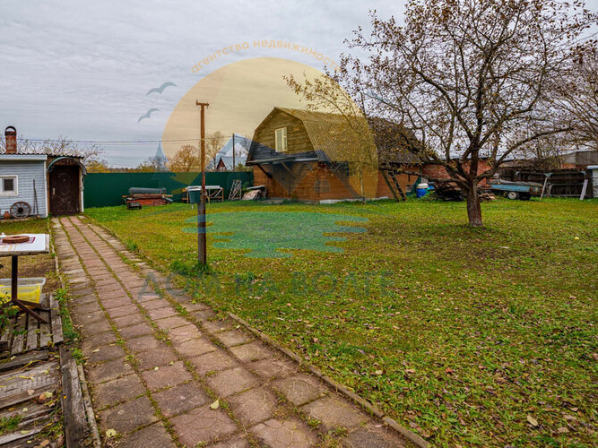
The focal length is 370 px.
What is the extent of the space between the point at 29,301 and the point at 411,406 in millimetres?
4413

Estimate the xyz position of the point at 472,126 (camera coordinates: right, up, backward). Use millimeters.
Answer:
(4432, 2549, -9935)

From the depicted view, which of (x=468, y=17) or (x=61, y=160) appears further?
(x=61, y=160)

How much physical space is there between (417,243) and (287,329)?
237 inches

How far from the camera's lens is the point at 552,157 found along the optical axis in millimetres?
20757

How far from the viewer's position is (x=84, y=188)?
1913 centimetres

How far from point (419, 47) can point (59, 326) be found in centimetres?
978

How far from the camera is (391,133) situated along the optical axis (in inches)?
392

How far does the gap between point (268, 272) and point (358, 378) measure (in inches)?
137

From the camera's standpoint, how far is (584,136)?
23.9 meters

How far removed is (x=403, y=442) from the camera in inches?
97.4

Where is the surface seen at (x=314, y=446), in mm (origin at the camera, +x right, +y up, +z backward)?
(80, -1410, -2380)

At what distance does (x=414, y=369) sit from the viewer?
11.1ft

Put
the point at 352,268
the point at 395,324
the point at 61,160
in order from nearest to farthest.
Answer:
1. the point at 395,324
2. the point at 352,268
3. the point at 61,160

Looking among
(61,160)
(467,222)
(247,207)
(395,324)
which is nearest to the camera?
(395,324)

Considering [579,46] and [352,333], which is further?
[579,46]

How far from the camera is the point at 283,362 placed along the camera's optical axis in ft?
11.2

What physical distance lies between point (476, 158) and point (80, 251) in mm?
10263

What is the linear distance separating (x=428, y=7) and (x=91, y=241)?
10464mm

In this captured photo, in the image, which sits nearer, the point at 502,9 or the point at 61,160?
the point at 502,9

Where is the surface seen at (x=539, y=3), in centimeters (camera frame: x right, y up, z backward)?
(541, 506, -877)

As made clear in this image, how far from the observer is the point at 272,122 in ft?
73.8

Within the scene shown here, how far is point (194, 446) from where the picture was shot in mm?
2316
